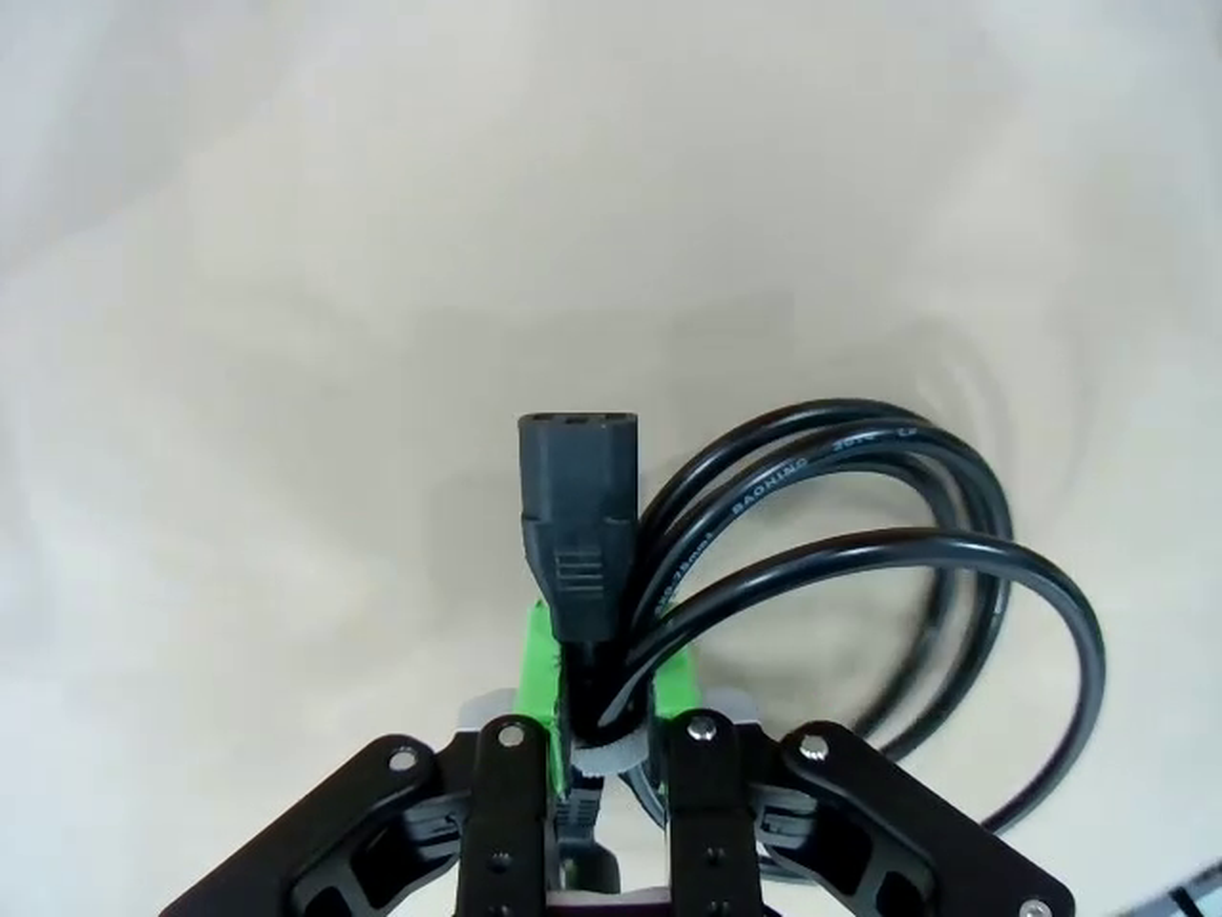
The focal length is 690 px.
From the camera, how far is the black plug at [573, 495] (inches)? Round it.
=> 5 inches
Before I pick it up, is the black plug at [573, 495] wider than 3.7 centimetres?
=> No
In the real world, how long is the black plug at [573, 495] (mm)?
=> 44 millimetres
